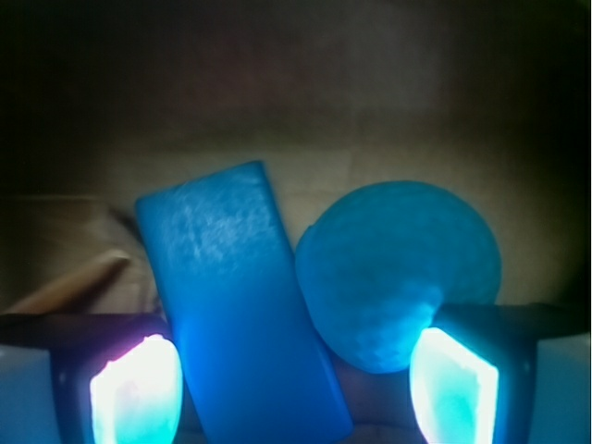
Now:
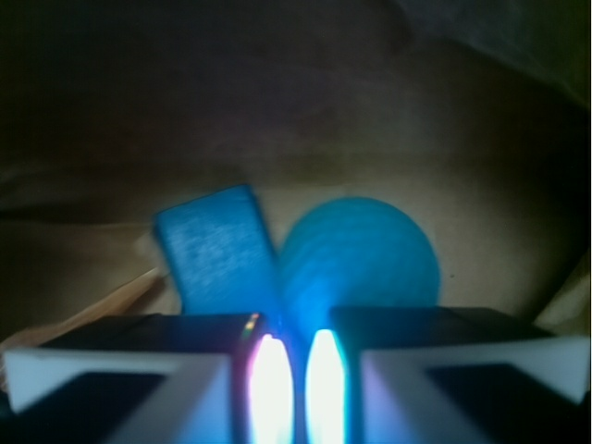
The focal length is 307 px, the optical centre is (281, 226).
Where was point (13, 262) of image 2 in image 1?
out of view
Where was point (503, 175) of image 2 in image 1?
[536, 146]
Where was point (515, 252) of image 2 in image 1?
[545, 237]
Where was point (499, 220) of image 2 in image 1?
[529, 199]
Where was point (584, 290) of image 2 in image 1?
out of view
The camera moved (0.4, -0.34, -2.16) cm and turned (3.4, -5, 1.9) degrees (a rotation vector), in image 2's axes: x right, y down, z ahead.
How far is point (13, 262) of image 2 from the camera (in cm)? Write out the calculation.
In image 1: out of view, so can't triangulate
Depth ≈ 9.8 cm
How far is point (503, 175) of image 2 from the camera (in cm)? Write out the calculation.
In image 1: (536, 146)
Lens distortion: too large to triangulate
Depth ≈ 9.5 cm
